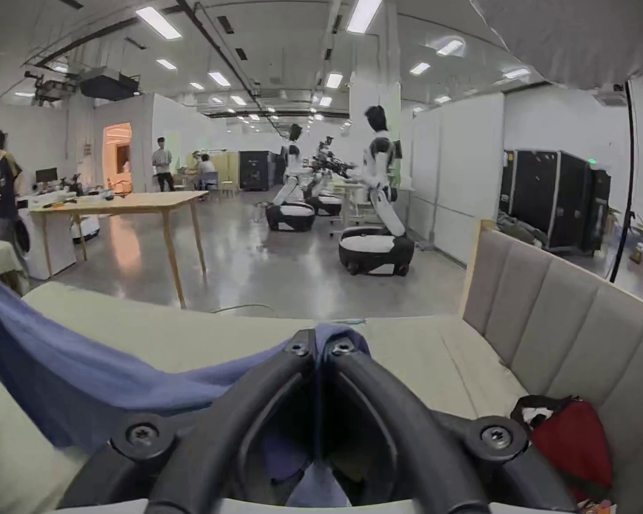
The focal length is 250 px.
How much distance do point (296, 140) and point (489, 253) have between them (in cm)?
321.6

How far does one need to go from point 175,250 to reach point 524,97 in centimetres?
860.8

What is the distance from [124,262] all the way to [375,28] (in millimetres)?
6565

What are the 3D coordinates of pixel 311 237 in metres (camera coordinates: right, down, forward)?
(-0.140, -0.269, 3.437)

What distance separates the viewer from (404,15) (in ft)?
13.32

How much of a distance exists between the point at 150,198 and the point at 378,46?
5661mm

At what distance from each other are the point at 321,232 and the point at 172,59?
7.76 meters

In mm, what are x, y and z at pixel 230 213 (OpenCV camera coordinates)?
(-1864, -865, 4870)

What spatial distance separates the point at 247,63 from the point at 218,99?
1831mm

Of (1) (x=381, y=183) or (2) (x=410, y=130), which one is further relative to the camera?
(2) (x=410, y=130)

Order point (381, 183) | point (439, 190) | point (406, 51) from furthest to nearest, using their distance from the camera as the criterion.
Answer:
point (406, 51)
point (439, 190)
point (381, 183)

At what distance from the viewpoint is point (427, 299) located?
1911mm

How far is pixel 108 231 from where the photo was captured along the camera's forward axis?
333.7 cm

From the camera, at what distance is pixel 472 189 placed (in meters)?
2.19

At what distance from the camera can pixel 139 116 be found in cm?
487.0

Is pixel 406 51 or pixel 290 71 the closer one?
pixel 406 51

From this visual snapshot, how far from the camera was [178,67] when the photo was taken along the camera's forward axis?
18.596 feet

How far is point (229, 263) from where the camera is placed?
252.9 cm

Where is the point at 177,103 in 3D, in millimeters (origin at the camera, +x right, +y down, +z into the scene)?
(-4399, -4512, 5830)

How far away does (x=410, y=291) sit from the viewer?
80.09 inches

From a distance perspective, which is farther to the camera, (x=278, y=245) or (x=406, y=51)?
(x=406, y=51)

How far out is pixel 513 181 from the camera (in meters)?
3.11

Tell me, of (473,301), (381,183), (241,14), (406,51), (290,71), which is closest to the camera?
(473,301)
